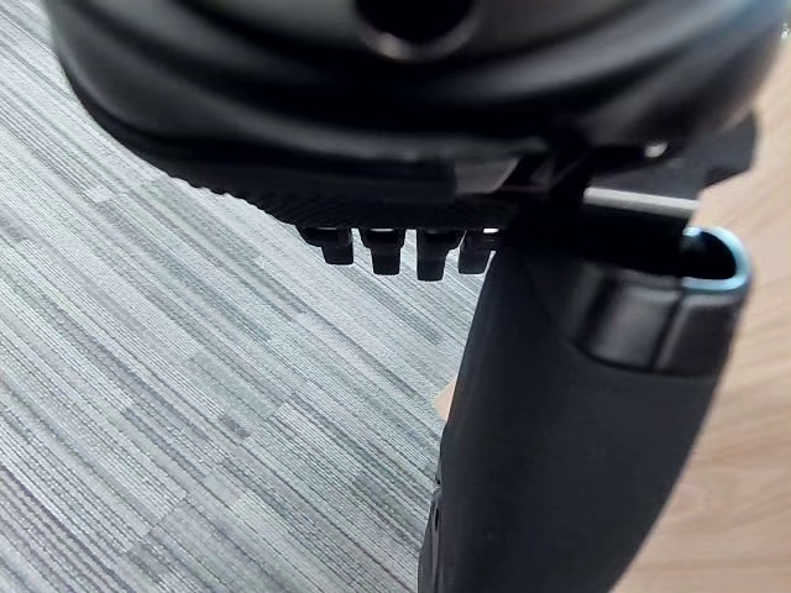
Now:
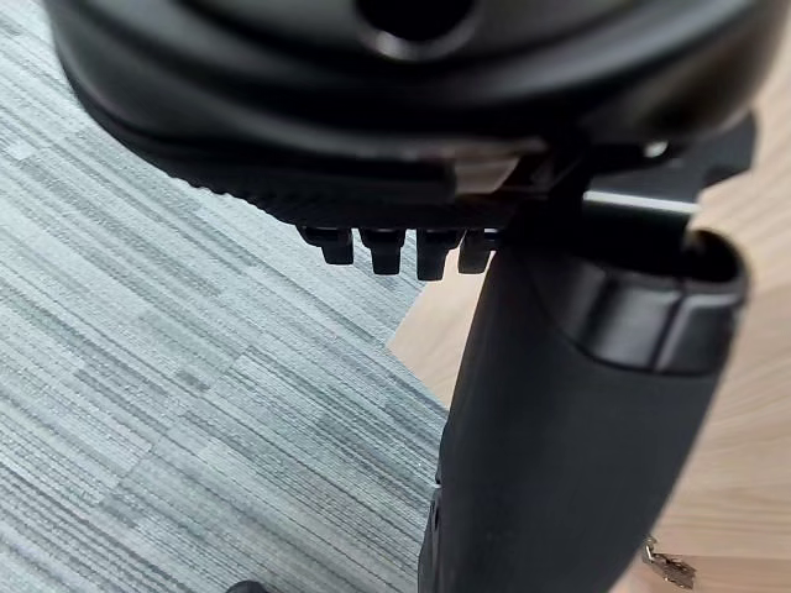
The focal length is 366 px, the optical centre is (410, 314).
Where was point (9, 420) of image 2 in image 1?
[51, 455]
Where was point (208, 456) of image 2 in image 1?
[241, 509]
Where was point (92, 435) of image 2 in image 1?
[129, 477]
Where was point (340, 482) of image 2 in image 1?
[374, 551]
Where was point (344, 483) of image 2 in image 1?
[378, 553]
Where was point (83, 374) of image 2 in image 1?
[129, 413]
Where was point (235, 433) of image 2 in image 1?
[270, 485]
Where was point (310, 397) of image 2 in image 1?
[349, 452]
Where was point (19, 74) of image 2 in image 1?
hidden
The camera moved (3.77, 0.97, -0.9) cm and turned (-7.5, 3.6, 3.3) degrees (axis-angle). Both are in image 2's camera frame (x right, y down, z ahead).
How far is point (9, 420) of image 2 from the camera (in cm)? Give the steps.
Same point in image 1: (51, 455)
Lens distortion: too large to triangulate
Depth by eye ~ 43.4 cm
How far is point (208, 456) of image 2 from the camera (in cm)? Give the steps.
Same point in image 1: (241, 509)
Lens distortion: small
Corrected for the turn = (241, 509) rotated by (7.5, -3.6, -3.3) degrees = (233, 465)
Parallax in x = 233 - 208 = 25 px
Pixels from centre = 233 - 410 = -177 px
Depth = (focal length * move right - pixels from centre * move ahead) / parallax = (366 * 3.77 - (-177) * (-0.9)) / 25 = (1379.82 - 159.3) / 25 = 1220.52 / 25 = 48.8 cm
